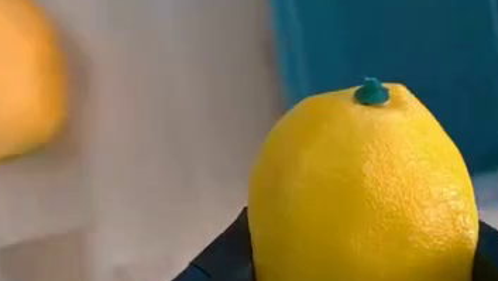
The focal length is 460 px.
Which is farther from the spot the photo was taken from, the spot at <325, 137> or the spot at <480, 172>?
That would be the spot at <480, 172>.

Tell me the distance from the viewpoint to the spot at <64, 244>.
21.5 centimetres from the camera.

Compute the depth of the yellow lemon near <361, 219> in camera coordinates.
7.0 centimetres, roughly.

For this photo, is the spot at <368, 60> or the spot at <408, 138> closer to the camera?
I'd say the spot at <408, 138>.

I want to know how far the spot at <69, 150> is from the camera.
21.7 centimetres.

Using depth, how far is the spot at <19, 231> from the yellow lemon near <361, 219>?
Around 18.7 centimetres.

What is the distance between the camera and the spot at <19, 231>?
I'd estimate 21.5 centimetres.

